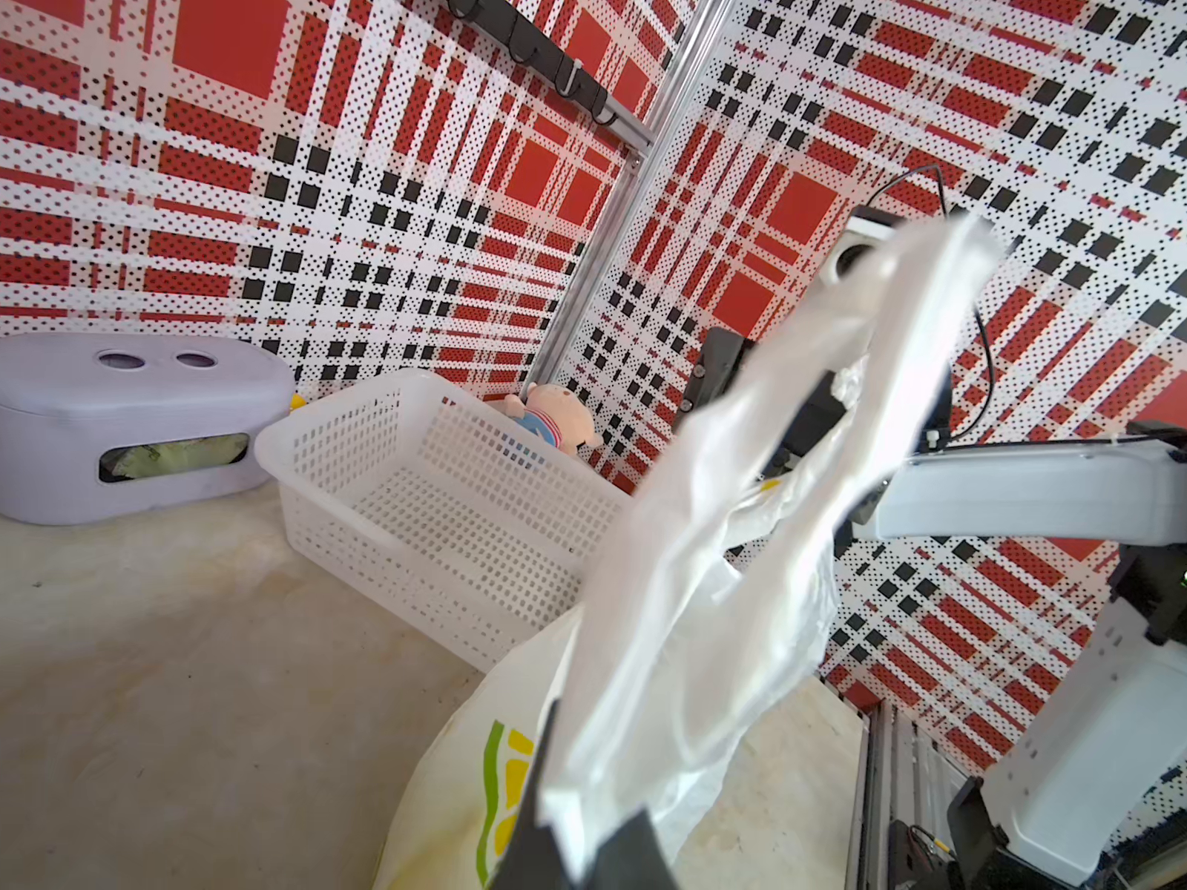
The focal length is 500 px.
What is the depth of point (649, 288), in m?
0.841
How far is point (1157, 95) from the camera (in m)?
0.518
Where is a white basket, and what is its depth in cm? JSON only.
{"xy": [439, 505], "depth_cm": 59.3}
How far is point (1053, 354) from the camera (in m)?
0.585
